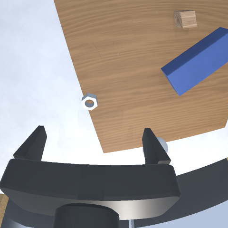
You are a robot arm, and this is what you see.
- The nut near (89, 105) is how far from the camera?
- 8.1 in
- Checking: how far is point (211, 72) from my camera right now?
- 6.4 in
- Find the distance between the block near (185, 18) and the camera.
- 5.1 in
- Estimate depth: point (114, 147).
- 10.5 in
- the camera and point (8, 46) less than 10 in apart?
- yep
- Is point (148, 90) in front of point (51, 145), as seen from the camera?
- yep
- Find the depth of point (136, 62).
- 7.1 in
